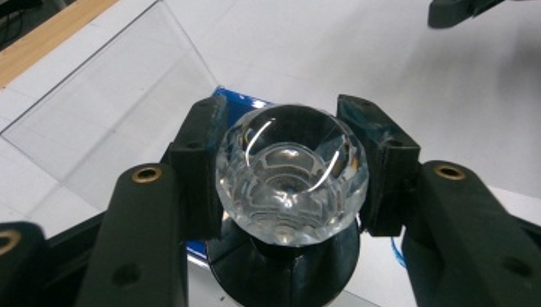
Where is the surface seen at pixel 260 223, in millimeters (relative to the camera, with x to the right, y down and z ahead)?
(-3, 18, 84)

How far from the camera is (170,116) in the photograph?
28.3 cm

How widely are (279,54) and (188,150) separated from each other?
267mm

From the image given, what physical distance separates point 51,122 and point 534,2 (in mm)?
466

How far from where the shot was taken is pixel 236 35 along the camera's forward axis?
34.9cm

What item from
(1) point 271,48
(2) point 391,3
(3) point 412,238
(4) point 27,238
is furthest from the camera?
(2) point 391,3

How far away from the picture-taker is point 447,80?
0.947 feet

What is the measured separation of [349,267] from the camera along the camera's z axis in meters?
0.100

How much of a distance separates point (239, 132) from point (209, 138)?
0.041ft

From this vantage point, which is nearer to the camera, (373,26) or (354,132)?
(354,132)

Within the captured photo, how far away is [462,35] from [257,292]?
342 mm

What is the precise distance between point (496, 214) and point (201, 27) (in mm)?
358

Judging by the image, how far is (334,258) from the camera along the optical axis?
9.9cm

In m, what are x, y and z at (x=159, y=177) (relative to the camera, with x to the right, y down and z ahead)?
(-0.026, 0.006, 0.076)

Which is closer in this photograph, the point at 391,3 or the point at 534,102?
the point at 534,102

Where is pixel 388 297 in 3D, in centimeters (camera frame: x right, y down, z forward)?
(6.8, 8.3, 19.0)

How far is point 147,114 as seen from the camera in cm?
28.3

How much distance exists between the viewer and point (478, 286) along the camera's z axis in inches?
2.04

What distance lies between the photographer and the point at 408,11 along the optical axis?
355 millimetres

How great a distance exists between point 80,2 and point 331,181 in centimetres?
52.2

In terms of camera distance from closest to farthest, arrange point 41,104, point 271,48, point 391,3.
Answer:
point 41,104 < point 271,48 < point 391,3

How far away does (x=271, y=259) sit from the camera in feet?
0.313
